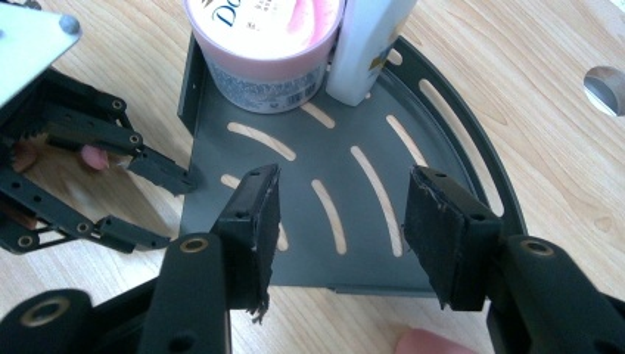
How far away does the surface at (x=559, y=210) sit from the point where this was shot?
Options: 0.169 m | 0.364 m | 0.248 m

0.248 m

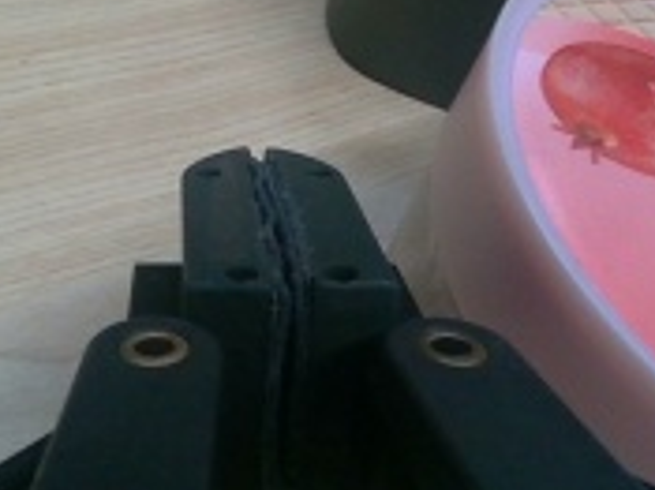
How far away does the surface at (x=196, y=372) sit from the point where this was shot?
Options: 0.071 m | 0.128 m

0.071 m

